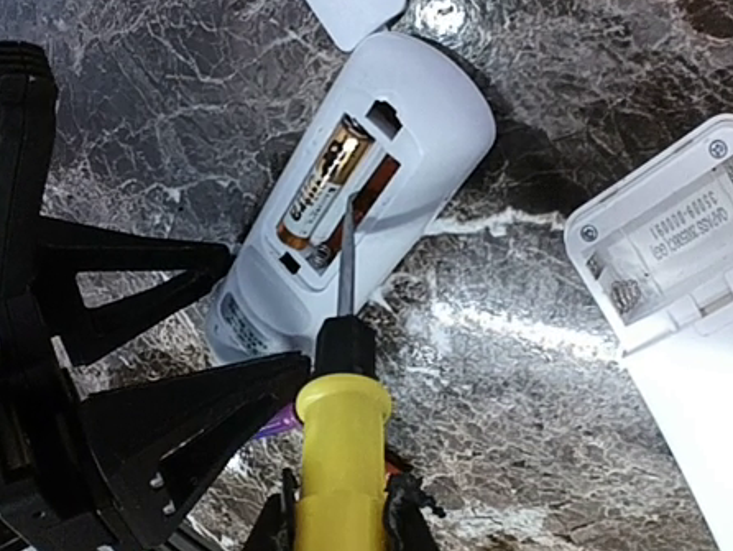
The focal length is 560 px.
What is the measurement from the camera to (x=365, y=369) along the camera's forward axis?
0.114 meters

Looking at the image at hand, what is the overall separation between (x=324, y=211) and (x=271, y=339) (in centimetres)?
5.2

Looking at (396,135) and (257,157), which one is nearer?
(396,135)

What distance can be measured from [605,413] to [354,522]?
0.098 meters

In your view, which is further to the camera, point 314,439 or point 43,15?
point 43,15

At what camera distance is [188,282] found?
0.204m

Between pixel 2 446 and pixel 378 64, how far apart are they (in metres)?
0.138

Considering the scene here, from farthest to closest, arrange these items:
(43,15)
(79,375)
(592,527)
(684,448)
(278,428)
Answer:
1. (79,375)
2. (43,15)
3. (278,428)
4. (592,527)
5. (684,448)

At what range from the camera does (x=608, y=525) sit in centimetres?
16.0

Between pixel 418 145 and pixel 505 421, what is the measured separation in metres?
0.091

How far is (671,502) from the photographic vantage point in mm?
146

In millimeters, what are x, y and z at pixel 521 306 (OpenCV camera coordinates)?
(44, 9, 155)

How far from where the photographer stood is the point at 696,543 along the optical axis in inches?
5.68

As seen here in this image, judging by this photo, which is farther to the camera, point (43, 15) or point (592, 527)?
point (43, 15)

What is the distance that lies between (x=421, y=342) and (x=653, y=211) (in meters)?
0.084

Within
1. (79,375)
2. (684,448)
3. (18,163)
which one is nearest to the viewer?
(18,163)

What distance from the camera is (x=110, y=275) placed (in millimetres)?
275

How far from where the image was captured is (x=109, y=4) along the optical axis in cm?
21.3

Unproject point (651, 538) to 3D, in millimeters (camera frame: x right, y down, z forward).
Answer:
(92, 85, 152)

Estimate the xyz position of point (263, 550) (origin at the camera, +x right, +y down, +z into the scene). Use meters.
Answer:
(-0.014, 0.040, 0.074)

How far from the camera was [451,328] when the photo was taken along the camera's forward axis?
6.70 inches

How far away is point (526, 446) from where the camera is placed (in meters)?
0.168

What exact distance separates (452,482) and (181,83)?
0.592 ft
